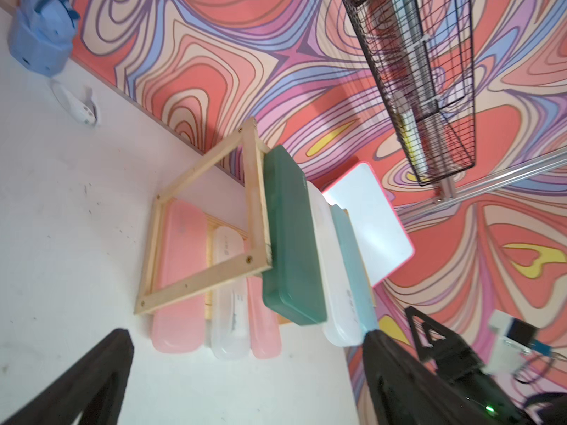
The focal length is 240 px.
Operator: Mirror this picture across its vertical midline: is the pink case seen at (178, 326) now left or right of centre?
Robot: right
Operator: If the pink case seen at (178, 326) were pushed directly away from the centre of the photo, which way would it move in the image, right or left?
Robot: left
